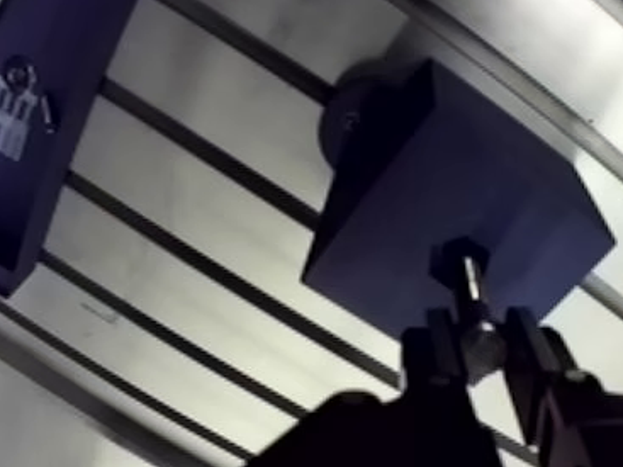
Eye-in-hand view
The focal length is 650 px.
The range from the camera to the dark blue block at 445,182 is 19.2 centimeters.
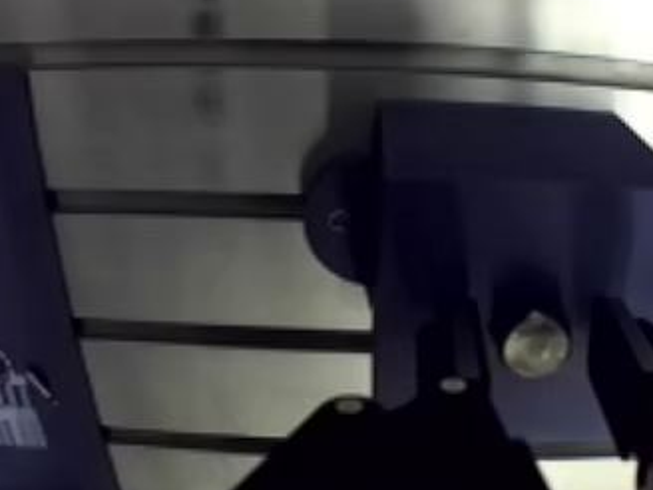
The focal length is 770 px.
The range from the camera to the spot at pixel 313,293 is 26.0 centimeters.
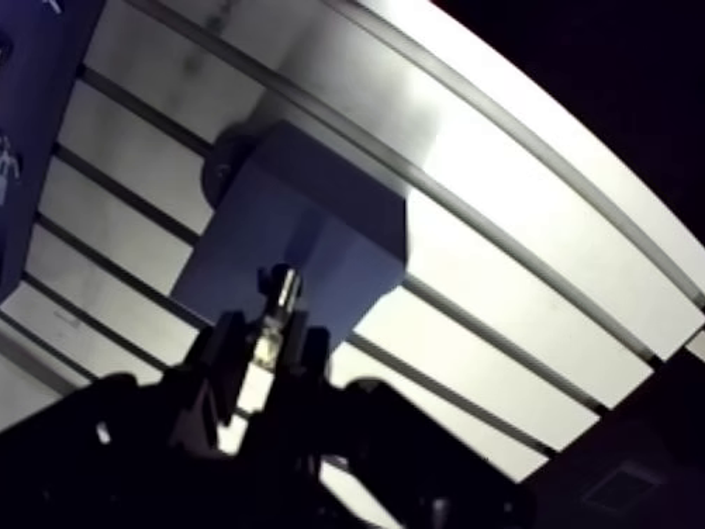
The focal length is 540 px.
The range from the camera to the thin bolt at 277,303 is 19.0 centimeters.
